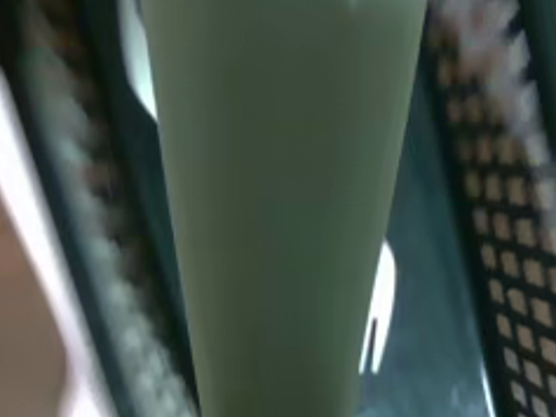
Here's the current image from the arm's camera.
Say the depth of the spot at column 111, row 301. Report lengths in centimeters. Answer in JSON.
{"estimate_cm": 18.2}
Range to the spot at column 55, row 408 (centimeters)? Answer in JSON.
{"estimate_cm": 26.4}
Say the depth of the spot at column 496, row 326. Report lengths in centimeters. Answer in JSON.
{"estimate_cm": 25.6}
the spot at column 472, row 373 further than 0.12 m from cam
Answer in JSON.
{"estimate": true}
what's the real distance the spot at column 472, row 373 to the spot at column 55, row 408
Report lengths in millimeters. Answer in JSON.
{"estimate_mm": 149}
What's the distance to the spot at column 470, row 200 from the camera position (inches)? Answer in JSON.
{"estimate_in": 9.7}
